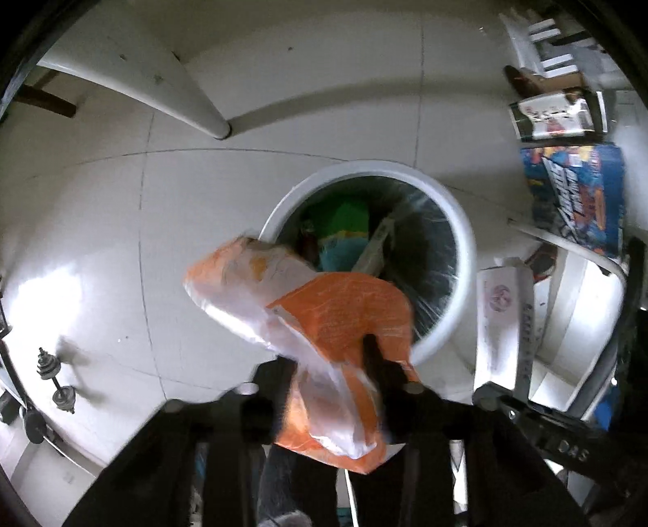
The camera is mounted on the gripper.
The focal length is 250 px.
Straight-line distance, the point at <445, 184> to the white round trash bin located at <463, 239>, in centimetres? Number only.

35

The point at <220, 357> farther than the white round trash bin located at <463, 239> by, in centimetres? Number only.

36

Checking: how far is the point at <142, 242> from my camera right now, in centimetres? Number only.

53

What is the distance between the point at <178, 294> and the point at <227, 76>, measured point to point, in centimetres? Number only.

56

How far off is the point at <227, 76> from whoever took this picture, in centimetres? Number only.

44

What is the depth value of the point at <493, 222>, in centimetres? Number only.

59

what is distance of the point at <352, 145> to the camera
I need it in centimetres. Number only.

51

